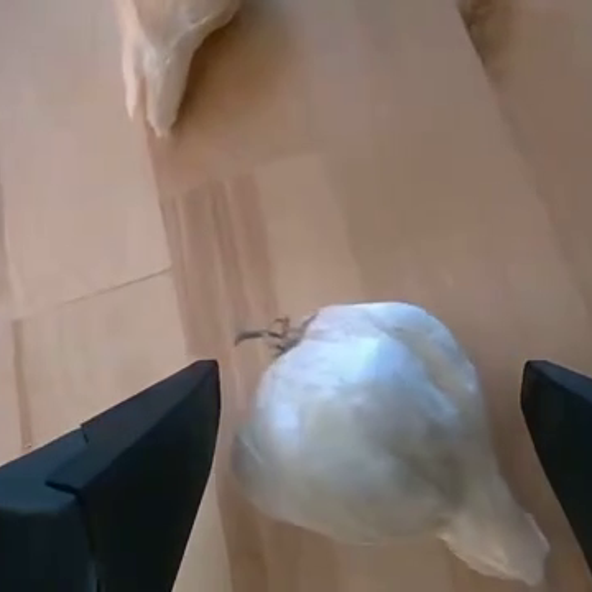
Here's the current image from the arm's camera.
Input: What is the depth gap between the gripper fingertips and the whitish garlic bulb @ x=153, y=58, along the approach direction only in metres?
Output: Roughly 0.059 m ahead of the tips.
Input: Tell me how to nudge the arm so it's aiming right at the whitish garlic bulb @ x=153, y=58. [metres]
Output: Correction is 0.056 m left and 0.068 m up.
